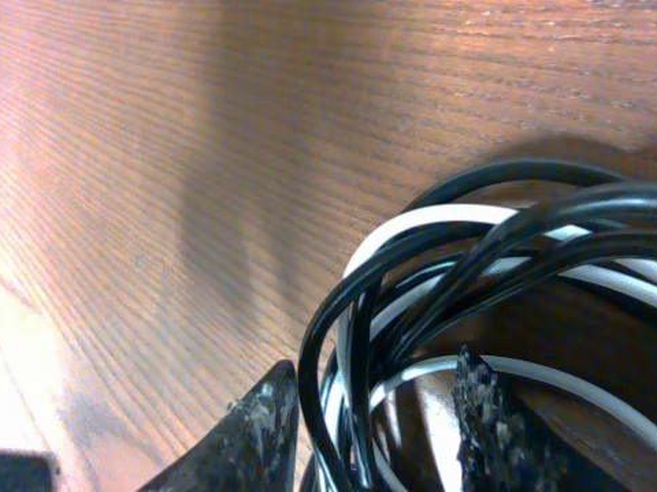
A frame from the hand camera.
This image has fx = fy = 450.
In camera coordinates, the point at [245, 45] has a depth of 5.9 in.
By my estimate, the point at [155, 301] is 7.4 in from the camera.
Between the point at [147, 30] and the point at [296, 30], the nearer to the camera turns out to be the point at [296, 30].
